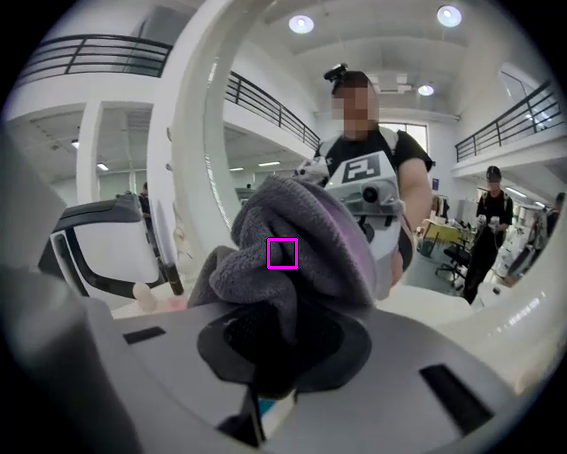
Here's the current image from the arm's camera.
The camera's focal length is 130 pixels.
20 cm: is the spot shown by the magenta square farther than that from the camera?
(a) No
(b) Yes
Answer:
a
